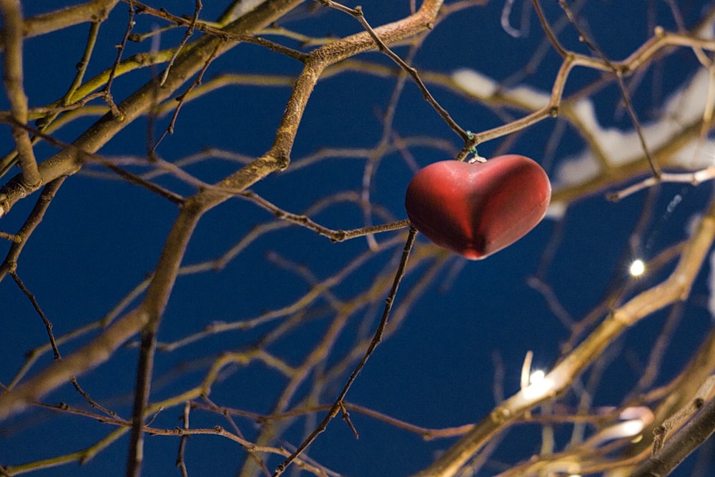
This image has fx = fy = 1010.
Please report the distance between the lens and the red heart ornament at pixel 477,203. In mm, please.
Roughly 540mm.
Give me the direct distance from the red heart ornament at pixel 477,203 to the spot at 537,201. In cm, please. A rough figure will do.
Roughly 4cm in a straight line.
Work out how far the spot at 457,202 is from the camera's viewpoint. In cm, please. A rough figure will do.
The depth is 54cm.
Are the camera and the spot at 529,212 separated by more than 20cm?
Yes
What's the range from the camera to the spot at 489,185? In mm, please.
Close to 545mm.
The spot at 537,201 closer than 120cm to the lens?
Yes
